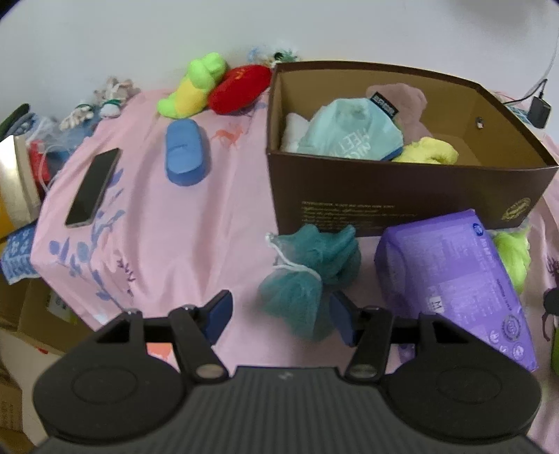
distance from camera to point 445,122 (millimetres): 343
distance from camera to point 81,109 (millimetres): 462
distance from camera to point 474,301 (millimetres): 149
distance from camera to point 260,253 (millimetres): 256
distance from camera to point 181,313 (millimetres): 94
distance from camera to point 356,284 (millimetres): 227
